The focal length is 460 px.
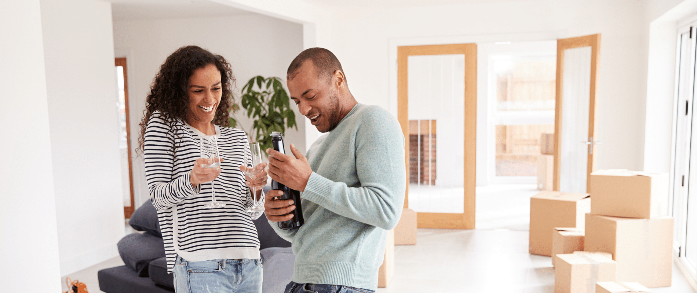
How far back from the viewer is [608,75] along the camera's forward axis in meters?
4.55

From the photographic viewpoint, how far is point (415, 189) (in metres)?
5.32

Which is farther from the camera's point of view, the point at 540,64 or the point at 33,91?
the point at 540,64

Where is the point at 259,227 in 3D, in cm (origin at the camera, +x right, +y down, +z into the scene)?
(-56, 51, 291)

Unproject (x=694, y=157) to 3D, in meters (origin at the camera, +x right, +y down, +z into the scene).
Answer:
(2.55, 0.08, 3.43)

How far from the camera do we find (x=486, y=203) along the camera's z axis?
6617mm

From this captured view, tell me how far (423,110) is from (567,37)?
1613mm

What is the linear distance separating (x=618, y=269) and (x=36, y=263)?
11.2 feet

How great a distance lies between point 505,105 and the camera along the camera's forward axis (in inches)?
330

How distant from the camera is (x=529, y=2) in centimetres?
479

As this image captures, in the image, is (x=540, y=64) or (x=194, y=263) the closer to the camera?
(x=194, y=263)

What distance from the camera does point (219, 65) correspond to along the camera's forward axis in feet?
5.01

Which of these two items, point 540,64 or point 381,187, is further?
point 540,64

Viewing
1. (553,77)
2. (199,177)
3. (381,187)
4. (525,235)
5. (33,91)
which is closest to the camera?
(381,187)

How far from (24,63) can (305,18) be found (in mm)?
3110

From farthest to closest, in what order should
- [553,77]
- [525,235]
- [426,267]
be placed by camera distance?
1. [553,77]
2. [525,235]
3. [426,267]

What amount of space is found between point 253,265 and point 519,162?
25.7 ft

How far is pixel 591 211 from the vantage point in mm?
3414

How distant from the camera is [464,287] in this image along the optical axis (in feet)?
11.3

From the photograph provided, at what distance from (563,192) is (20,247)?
443 cm

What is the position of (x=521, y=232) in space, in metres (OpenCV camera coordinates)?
(1.88, 0.93, 5.04)

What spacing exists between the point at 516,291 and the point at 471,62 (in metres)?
2.57

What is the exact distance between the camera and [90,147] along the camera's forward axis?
425 cm
